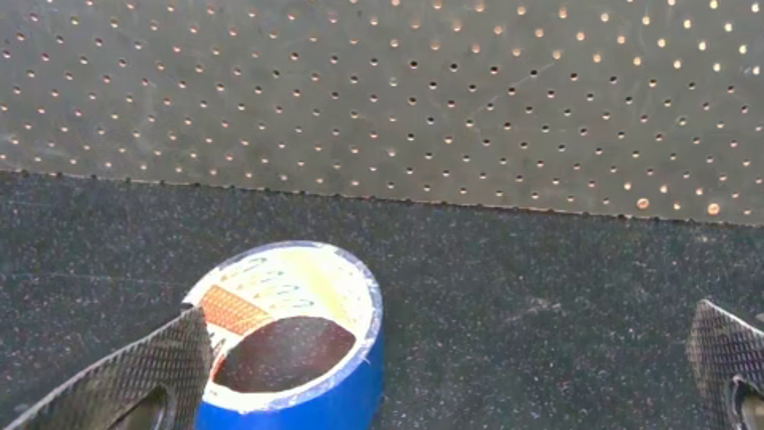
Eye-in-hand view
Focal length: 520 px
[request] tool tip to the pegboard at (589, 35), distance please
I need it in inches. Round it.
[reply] approx 10 in
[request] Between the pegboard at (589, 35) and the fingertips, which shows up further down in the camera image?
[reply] the fingertips
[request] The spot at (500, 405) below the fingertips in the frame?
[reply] yes
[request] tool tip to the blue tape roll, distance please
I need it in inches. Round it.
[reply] approx 5 in
